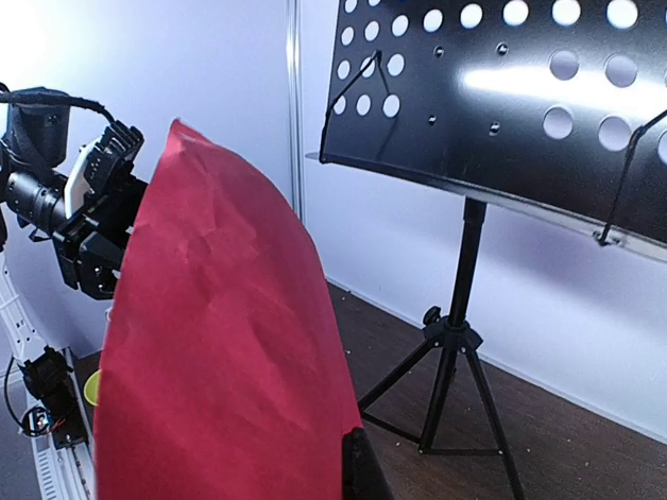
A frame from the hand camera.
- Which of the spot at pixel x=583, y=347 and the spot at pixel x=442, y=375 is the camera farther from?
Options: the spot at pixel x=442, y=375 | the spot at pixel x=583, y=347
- the spot at pixel x=583, y=347
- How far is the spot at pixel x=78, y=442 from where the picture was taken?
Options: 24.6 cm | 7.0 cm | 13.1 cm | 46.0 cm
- 46.0 cm
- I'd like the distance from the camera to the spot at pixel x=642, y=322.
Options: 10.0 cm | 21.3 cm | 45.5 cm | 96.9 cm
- 45.5 cm
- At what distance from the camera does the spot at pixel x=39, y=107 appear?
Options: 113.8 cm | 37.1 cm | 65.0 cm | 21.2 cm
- 21.2 cm
